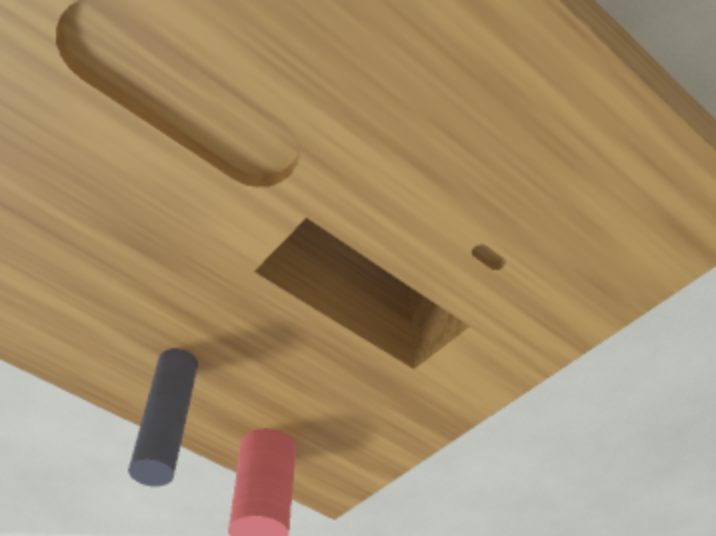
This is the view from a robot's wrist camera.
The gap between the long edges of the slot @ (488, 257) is 0.005 m.
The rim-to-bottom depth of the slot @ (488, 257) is 0.004 m.
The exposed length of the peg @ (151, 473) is 0.042 m.
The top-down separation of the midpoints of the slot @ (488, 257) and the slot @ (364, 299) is 0.037 m.
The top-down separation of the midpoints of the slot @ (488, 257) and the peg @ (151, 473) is 0.100 m.
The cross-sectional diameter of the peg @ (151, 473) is 0.012 m.
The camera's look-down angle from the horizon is 51 deg.
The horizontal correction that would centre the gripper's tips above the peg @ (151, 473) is 0.104 m.
